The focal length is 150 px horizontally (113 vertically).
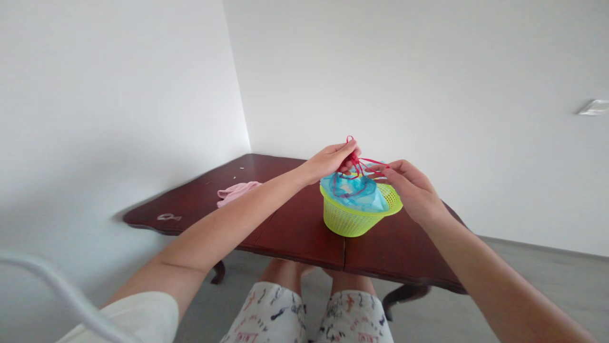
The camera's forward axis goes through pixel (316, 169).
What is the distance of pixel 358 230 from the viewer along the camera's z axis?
0.48m

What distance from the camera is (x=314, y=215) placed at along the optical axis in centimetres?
62.4

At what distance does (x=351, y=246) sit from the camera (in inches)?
19.68

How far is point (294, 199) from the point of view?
701 millimetres

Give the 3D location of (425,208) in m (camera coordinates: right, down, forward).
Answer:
(0.163, 0.078, 0.222)

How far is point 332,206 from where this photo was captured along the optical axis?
1.447 ft

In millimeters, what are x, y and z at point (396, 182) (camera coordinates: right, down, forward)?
(134, 29, 248)

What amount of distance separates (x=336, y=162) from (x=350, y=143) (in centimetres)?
5.8

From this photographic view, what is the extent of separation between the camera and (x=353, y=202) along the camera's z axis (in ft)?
1.15

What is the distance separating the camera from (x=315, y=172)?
10.52 inches

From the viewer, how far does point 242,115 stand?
3.535 feet

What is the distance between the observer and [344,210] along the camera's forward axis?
40.9 cm

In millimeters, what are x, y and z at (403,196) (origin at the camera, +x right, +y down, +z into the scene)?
(140, 58, 238)
